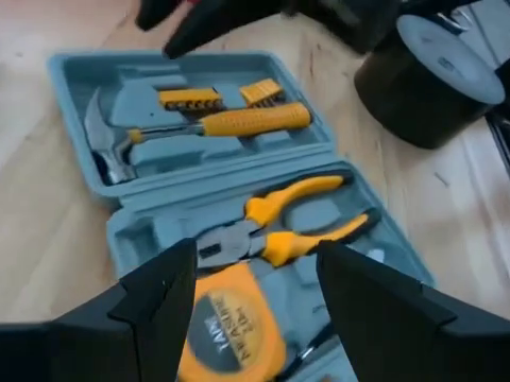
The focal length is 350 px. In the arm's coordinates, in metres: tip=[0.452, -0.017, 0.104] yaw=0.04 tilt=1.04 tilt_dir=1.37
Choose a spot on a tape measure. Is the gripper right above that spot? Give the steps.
Tape measure: at (235, 346)
Where the gripper would land: (194, 323)
Offset right in the image ≈ 0.022 m
Offset up in the image ≈ -0.009 m
Image right, in the arm's axes = (cos(yaw), sin(yaw)) = (cos(0.04), sin(0.04)) = (0.999, 0.040)
Image up, in the arm's axes = (-sin(yaw), cos(yaw)) = (-0.040, 0.999)
Move = offset right * image right + offset up * image up = 0.022 * (0.999, 0.040) + (-0.009) * (-0.040, 0.999) = (0.022, -0.008) m
Target = tip + move = (0.452, -0.017) + (0.022, -0.008) = (0.474, -0.025) m
Length of the move = sqrt(0.022^2 + (-0.008)^2) = 0.023 m
Lined up (within 0.02 m)? 0.023 >= 0.02, so no
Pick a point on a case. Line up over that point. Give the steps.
Case: at (202, 173)
Where the gripper would land: (194, 323)
Offset right in the image ≈ -0.001 m
Offset up in the image ≈ 0.096 m
Image right, in the arm's axes = (cos(yaw), sin(yaw)) = (cos(0.04), sin(0.04)) = (0.999, 0.040)
Image up, in the arm's axes = (-sin(yaw), cos(yaw)) = (-0.040, 0.999)
Move = offset right * image right + offset up * image up = -0.001 * (0.999, 0.040) + 0.096 * (-0.040, 0.999) = (-0.005, 0.096) m
Target = tip + move = (0.452, -0.017) + (-0.005, 0.096) = (0.447, 0.079) m
Length of the move = sqrt((-0.005)^2 + 0.096^2) = 0.096 m
Already lined up (within 0.02 m)? 0.096 >= 0.02, so no
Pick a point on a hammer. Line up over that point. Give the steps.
Hammer: at (244, 122)
Where the gripper would land: (194, 323)
Offset right in the image ≈ 0.030 m
Offset up in the image ≈ 0.155 m
Image right, in the arm's axes = (cos(yaw), sin(yaw)) = (cos(0.04), sin(0.04)) = (0.999, 0.040)
Image up, in the arm's axes = (-sin(yaw), cos(yaw)) = (-0.040, 0.999)
Move = offset right * image right + offset up * image up = 0.030 * (0.999, 0.040) + 0.155 * (-0.040, 0.999) = (0.024, 0.156) m
Target = tip + move = (0.452, -0.017) + (0.024, 0.156) = (0.476, 0.139) m
Length of the move = sqrt(0.024^2 + 0.156^2) = 0.158 m
Already lined up (within 0.02 m)? 0.158 >= 0.02, so no
